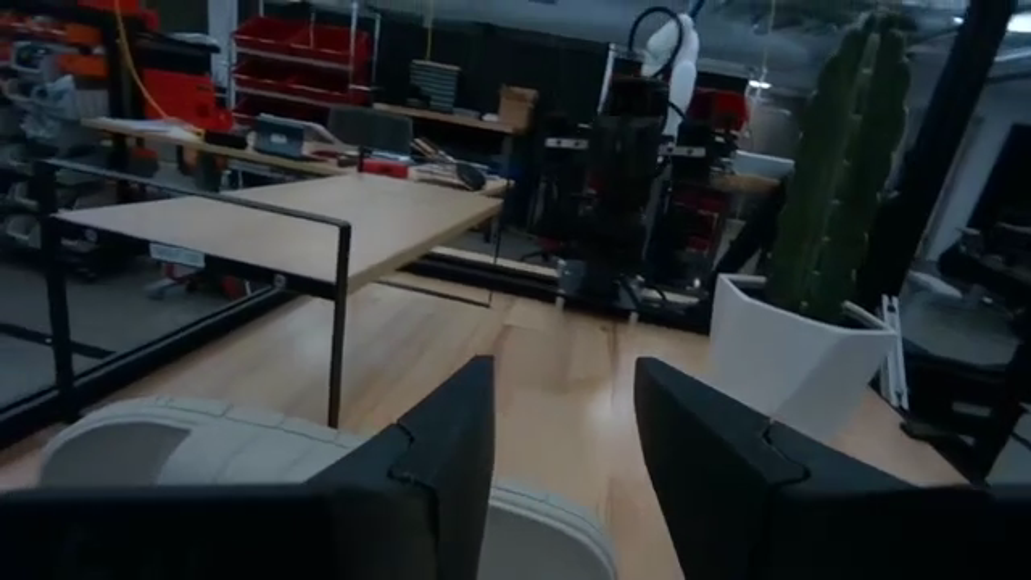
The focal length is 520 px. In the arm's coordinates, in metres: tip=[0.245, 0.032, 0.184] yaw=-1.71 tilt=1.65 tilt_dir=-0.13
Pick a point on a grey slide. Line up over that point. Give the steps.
Grey slide: at (163, 440)
Spot straight below the gripper: below the image
Gap right in the image ≈ -0.147 m
Gap up in the image ≈ 0.096 m
Image right, in the arm's axes = (cos(yaw), sin(yaw)) = (cos(-1.71), sin(-1.71)) = (-0.139, -0.990)
Image up, in the arm's axes = (-sin(yaw), cos(yaw)) = (0.990, -0.139)
Move = gap right × image right + gap up × image up = -0.147 × (-0.139, -0.990) + 0.096 × (0.990, -0.139) = (0.115, 0.132) m
Goal = tip + move = (0.245, 0.032) + (0.115, 0.132) = (0.360, 0.164) m
Length of the move = √(0.115² + 0.132²) = 0.175 m
Lined up to begin with (within 0.02 m)? 0.175 ≥ 0.02, so no
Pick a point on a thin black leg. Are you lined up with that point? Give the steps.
Thin black leg: at (345, 231)
Spot straight below the gripper: below the image
Gap right in the image ≈ -0.104 m
Gap up in the image ≈ 0.177 m
Image right, in the arm's axes = (cos(yaw), sin(yaw)) = (cos(-1.71), sin(-1.71)) = (-0.139, -0.990)
Image up, in the arm's axes = (-sin(yaw), cos(yaw)) = (0.990, -0.139)
Move = gap right × image right + gap up × image up = -0.104 × (-0.139, -0.990) + 0.177 × (0.990, -0.139) = (0.190, 0.078) m
Goal = tip + move = (0.245, 0.032) + (0.190, 0.078) = (0.435, 0.110) m
Length of the move = √(0.190² + 0.078²) = 0.205 m
Lined up (within 0.02 m)? 0.205 ≥ 0.02, so no
